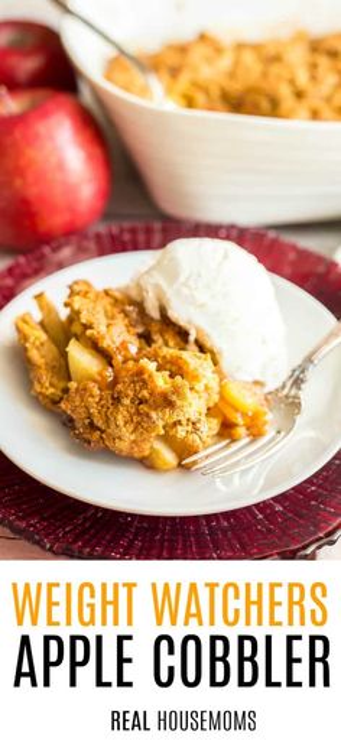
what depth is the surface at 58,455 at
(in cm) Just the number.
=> 78.1
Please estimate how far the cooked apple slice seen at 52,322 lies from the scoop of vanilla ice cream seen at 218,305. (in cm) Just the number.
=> 8.6
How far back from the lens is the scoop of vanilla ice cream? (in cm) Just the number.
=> 80.8
